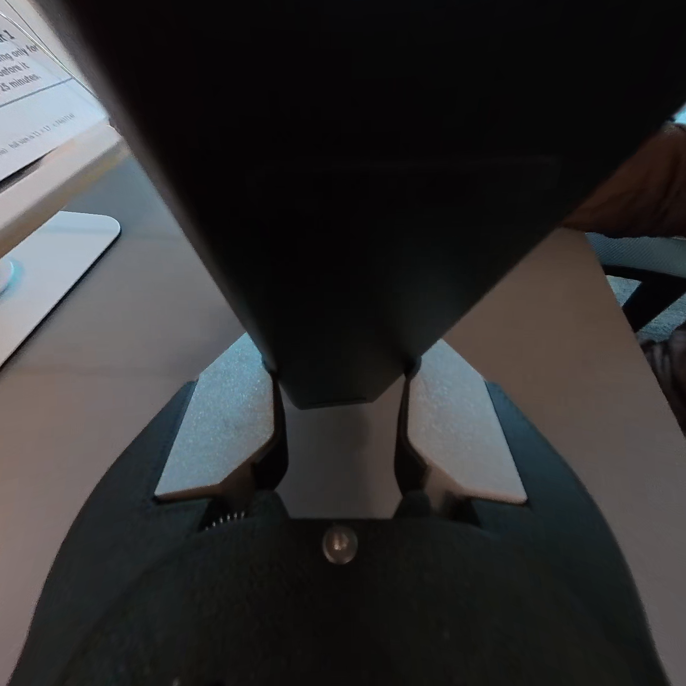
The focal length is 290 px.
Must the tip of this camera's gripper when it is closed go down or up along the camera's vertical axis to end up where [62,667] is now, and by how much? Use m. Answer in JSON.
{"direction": "down", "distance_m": 0.060}

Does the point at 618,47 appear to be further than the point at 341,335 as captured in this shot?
No

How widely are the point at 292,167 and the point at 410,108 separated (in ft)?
0.046

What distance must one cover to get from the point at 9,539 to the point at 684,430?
1.652ft

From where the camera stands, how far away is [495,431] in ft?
0.246

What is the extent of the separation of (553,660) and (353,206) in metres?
0.066

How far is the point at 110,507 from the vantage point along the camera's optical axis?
2.30 inches

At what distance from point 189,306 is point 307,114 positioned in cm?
23.5

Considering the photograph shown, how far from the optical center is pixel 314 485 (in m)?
0.162

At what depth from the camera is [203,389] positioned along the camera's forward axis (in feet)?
0.286

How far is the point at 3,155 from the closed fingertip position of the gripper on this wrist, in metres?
0.205

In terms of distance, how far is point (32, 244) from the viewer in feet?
0.849

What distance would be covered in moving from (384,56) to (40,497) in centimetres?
23.4

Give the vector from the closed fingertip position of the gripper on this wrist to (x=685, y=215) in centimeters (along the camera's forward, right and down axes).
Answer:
(14.8, 35.7, -11.8)

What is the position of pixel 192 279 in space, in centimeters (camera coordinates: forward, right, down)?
(24.8, -13.0, -5.5)

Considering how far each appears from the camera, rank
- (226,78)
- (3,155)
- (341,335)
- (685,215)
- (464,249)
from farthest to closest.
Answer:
1. (685,215)
2. (3,155)
3. (341,335)
4. (464,249)
5. (226,78)

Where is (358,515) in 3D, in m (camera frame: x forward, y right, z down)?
(0.154, 0.009, 0.093)

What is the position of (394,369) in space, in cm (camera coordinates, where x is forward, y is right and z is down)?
(10.1, 1.8, 0.9)

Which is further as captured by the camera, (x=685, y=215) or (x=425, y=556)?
(x=685, y=215)

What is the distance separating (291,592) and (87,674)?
0.087ft

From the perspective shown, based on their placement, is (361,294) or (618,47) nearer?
(618,47)

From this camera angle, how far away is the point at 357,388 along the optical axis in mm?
114

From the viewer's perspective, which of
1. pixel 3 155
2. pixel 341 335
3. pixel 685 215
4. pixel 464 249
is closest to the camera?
pixel 464 249

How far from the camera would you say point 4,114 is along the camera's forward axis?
6.41 inches

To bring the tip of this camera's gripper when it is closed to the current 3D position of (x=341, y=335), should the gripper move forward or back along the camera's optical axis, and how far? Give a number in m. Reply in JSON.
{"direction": "back", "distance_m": 0.081}

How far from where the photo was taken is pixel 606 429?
7.36 inches

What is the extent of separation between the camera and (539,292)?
0.257m
